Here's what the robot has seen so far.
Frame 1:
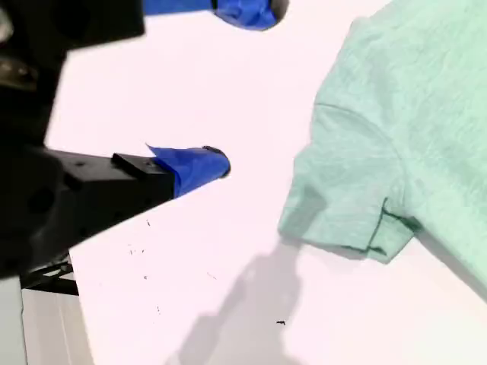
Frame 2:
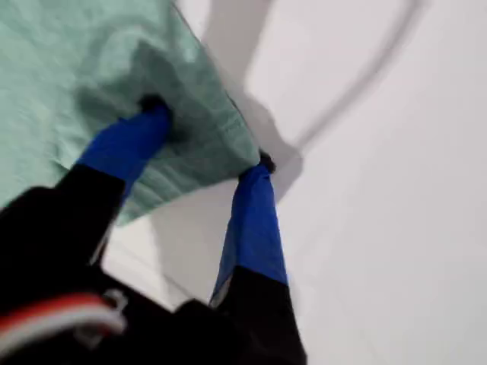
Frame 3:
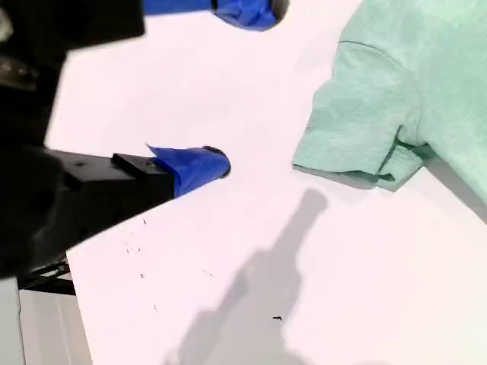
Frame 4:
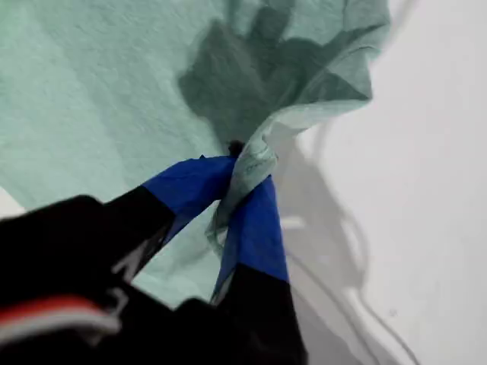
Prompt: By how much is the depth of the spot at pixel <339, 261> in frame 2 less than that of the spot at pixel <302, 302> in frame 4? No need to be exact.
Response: 92 millimeters

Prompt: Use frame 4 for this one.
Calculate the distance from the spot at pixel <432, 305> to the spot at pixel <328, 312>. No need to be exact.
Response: around 73 millimeters

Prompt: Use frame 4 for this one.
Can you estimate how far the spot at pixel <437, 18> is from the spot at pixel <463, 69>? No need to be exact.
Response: around 29 millimeters

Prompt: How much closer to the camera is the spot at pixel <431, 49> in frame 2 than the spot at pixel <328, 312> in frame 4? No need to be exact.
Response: 150 millimeters

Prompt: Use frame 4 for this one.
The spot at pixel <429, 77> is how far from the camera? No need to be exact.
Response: around 202 millimeters

